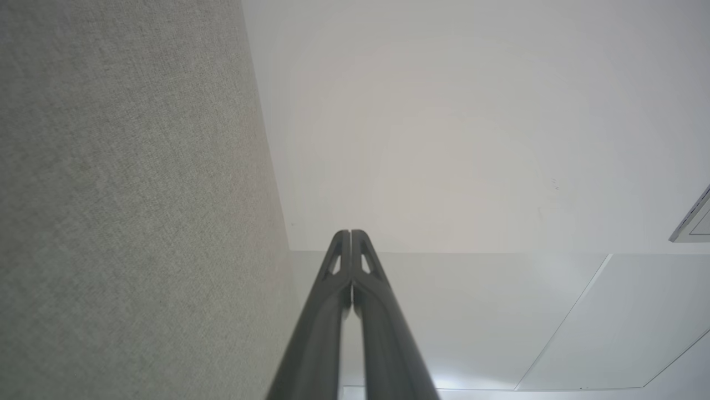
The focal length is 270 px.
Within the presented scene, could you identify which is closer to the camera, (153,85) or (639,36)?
(153,85)

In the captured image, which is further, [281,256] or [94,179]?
[281,256]

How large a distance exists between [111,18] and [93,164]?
7.8 centimetres

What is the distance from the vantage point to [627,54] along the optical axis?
1.438ft

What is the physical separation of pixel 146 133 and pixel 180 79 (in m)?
0.054

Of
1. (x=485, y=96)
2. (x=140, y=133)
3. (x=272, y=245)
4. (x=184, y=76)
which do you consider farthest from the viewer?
(x=485, y=96)

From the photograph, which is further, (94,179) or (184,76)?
(184,76)

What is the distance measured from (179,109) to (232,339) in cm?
22.3

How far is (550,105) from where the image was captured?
501mm

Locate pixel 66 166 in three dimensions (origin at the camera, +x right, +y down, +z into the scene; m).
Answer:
(-0.128, -0.010, 0.116)

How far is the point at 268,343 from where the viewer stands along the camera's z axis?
1.233ft

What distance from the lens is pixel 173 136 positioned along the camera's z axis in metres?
0.184

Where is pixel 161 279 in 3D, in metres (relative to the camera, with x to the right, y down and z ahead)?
(-0.124, 0.058, 0.173)

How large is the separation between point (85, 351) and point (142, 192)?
0.085 meters

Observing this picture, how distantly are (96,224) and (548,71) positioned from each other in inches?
24.63

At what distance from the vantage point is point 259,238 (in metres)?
0.333

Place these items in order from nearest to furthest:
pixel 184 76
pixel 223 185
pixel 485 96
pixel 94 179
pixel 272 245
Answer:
pixel 94 179 < pixel 184 76 < pixel 223 185 < pixel 272 245 < pixel 485 96

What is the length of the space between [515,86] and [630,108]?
229mm

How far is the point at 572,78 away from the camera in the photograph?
1.547ft

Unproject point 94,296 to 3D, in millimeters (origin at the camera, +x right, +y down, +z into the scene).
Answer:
(-129, 53, 129)

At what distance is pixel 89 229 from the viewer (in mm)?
126

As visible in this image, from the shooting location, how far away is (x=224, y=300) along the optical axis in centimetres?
25.1

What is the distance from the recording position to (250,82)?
335mm
